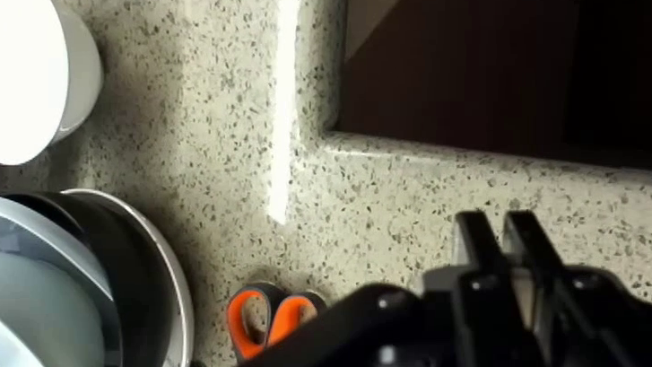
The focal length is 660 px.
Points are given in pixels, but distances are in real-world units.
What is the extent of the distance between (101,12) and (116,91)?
56 mm

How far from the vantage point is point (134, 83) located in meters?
0.46

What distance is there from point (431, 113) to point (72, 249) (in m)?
0.30

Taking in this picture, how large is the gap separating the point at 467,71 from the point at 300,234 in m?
0.30

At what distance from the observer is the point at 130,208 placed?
1.394ft

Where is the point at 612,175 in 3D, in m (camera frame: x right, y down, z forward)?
(0.135, -0.004, 0.300)

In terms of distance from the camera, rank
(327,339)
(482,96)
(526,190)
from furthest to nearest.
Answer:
(482,96) > (526,190) > (327,339)

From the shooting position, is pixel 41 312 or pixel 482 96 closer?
pixel 41 312

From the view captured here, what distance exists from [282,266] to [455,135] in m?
0.27

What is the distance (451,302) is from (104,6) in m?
0.42

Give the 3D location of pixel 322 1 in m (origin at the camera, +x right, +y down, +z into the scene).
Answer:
(-0.001, -0.105, 0.382)

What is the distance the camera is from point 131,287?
0.39 metres

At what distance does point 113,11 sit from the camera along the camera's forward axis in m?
0.47

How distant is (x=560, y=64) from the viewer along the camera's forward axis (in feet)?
3.06

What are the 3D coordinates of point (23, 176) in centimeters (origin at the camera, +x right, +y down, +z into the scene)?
(-23.4, -0.5, 53.5)

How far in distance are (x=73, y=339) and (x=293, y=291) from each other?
0.408ft

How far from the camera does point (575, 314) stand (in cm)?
12.1

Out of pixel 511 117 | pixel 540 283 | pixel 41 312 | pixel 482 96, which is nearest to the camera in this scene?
pixel 540 283

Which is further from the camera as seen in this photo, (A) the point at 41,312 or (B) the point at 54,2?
(B) the point at 54,2

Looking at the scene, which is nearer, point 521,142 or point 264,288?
point 264,288

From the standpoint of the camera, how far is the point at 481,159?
335 millimetres

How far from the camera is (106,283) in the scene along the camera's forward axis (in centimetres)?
37.6

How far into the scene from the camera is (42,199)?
1.327ft
